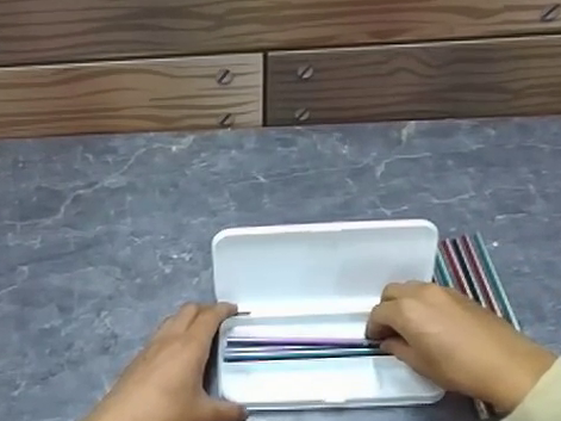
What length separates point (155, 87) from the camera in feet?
2.508

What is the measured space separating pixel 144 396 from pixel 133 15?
0.408 metres

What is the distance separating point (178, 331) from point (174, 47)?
1.101ft

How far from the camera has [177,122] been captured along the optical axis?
2.630 ft

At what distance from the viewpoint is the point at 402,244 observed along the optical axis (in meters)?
0.604

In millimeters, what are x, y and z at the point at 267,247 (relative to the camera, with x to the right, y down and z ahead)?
(-12, 34, 595)

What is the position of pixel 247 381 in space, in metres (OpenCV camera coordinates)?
(-0.030, 0.156, 0.585)

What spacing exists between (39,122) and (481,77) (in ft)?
1.756

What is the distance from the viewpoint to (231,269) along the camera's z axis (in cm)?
60.3

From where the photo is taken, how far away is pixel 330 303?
2.065 ft

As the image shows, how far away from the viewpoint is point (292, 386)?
58.6 cm

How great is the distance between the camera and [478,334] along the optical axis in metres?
0.508

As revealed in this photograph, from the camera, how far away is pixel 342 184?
75.3 cm

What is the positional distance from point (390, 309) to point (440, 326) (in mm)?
48

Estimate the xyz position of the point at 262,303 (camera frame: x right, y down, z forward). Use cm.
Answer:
(-1.7, 8.9, 61.9)

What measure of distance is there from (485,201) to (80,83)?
18.96 inches

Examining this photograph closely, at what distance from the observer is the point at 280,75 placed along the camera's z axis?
0.765 meters
